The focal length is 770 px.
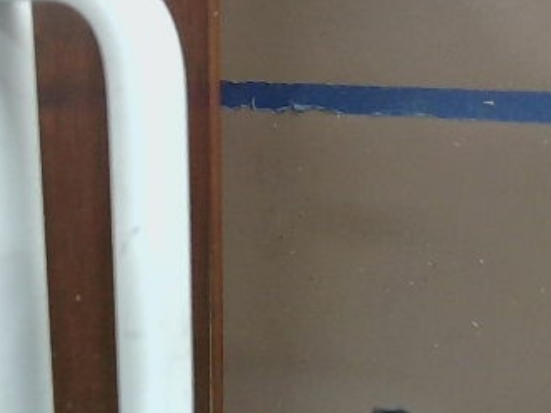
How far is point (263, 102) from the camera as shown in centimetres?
27.1

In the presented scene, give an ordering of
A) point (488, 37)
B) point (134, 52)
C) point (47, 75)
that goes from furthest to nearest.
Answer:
point (488, 37), point (47, 75), point (134, 52)

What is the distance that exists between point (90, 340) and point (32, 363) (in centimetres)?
2.4

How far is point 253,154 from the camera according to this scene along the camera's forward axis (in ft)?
0.907

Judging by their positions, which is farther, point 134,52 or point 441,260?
point 441,260

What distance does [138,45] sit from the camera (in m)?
0.117

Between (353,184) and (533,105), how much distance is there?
0.205 ft

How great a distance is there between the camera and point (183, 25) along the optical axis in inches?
9.45

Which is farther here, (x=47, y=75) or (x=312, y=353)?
(x=312, y=353)

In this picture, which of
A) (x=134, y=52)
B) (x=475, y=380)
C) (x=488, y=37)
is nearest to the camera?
(x=134, y=52)

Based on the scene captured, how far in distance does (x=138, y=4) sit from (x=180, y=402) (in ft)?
0.215

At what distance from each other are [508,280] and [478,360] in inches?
1.16

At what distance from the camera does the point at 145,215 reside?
11.9 cm

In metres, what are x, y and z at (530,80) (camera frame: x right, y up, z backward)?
(0.079, 0.039, -0.245)

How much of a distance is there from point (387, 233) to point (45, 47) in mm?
149

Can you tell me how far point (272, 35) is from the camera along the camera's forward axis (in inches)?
10.47

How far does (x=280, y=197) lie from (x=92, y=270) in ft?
0.370

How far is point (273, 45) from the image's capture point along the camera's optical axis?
10.49 inches

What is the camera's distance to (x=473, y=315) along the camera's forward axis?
264 millimetres

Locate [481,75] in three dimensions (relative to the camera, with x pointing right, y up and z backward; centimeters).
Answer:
(6.5, 4.2, -24.8)

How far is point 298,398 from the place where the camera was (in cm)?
28.9

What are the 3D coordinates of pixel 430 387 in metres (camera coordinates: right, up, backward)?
(0.053, -0.062, -0.273)

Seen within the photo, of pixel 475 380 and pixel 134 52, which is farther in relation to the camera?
pixel 475 380
